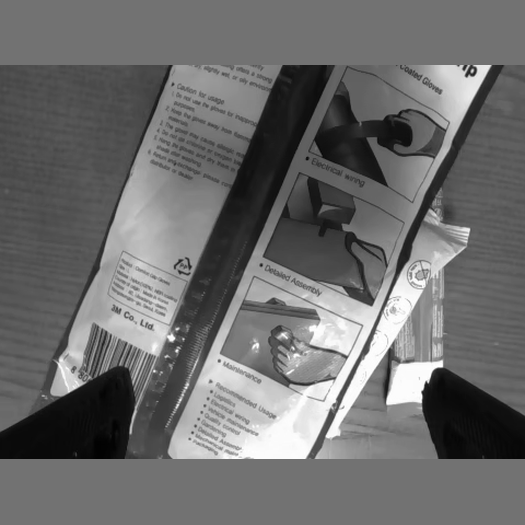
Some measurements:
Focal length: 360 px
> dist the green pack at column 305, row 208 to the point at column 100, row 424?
4.1 inches
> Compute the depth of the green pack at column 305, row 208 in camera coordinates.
5.7 inches
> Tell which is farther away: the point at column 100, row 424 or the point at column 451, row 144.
the point at column 451, row 144
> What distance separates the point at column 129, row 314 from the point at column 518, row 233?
8.0 inches
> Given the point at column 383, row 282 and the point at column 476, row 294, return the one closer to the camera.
the point at column 383, row 282
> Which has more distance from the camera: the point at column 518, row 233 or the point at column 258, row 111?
the point at column 518, row 233
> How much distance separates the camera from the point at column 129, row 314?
6.5 inches
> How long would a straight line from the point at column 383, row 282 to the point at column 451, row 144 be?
2.6 inches
